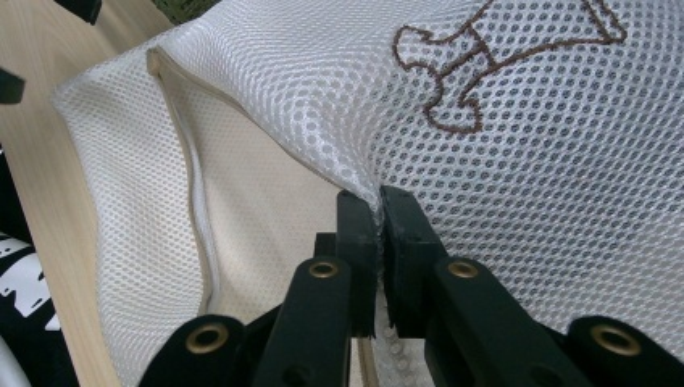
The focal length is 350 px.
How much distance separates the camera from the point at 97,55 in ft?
1.021

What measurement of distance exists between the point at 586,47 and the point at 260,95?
0.121m

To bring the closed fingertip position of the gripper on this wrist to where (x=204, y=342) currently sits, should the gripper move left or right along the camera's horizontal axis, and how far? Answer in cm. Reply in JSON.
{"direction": "left", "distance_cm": 3.1}

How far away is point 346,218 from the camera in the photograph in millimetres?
87

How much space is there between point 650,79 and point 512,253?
0.276ft

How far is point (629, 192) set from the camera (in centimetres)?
14.1

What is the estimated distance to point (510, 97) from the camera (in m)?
0.126

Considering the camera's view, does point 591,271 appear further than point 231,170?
No

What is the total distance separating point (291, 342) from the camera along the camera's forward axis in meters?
0.052

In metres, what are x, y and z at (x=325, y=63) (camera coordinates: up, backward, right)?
(0.045, -0.123, -0.006)

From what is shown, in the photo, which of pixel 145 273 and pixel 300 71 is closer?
pixel 300 71

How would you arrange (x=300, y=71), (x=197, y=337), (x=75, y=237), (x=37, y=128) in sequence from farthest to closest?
(x=37, y=128), (x=75, y=237), (x=300, y=71), (x=197, y=337)

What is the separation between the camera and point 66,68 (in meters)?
0.310

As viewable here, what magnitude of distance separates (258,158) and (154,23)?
195 millimetres

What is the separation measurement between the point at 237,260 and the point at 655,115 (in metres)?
0.211

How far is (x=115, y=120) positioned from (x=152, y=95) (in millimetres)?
30

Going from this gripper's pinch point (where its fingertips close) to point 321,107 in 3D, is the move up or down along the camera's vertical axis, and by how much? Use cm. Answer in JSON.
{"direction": "up", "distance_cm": 3.3}

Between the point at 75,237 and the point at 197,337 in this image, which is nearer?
the point at 197,337

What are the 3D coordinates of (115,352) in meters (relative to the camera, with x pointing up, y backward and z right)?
(-0.087, -0.190, -0.123)

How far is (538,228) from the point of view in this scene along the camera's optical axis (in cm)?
13.4

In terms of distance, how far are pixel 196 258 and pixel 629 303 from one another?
21.1 centimetres

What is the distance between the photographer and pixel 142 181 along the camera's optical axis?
0.224 m

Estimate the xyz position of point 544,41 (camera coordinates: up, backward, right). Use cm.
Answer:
(5.7, -13.0, 7.6)

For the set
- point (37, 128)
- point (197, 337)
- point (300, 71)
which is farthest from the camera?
point (37, 128)

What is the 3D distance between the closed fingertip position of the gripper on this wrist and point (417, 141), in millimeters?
33

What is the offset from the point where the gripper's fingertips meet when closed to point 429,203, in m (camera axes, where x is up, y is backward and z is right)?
(0.003, -0.013, 0.023)

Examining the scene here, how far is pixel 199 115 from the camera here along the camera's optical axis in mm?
242
